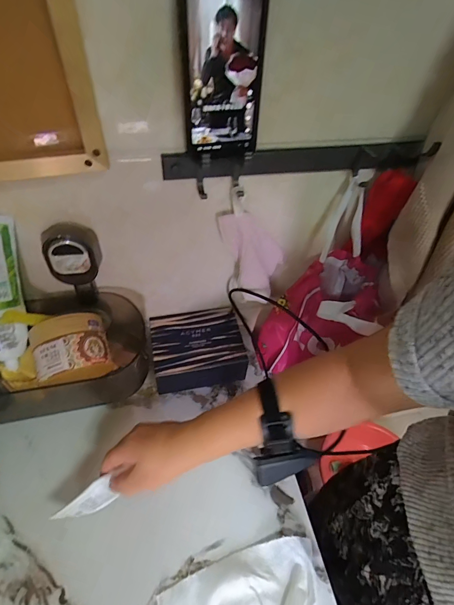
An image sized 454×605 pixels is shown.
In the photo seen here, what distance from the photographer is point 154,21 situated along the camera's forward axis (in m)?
0.282

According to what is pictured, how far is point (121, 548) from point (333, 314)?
418 millimetres

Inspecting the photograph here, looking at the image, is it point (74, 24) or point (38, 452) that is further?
point (38, 452)

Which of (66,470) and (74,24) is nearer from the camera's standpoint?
(74,24)

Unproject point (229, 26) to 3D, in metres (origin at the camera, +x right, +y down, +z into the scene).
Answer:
(0.002, -0.237, 0.286)

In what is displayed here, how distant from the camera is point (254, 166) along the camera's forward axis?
1.315ft

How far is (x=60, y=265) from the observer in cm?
41.7

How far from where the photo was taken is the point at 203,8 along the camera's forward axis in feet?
0.902

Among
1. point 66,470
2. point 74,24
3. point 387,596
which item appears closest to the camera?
point 74,24

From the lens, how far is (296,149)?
0.404m

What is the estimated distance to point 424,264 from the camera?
43.9cm

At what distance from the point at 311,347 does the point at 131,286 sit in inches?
12.91

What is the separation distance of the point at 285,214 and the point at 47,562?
1.773 feet

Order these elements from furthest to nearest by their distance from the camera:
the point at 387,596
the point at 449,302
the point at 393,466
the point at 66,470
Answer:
the point at 66,470 > the point at 393,466 > the point at 387,596 > the point at 449,302

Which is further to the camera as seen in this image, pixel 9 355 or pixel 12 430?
pixel 12 430

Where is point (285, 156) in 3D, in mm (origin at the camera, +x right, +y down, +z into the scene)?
(71, -178, 406)

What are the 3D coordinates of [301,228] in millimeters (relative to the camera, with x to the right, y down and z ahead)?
(114, -113, 509)

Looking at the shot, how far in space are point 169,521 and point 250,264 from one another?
363mm

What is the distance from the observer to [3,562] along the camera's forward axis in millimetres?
402

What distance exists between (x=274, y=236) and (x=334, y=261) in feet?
0.421

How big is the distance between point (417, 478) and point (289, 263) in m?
0.340

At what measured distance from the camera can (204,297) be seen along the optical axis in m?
0.576

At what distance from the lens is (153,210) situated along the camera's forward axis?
43.0 centimetres
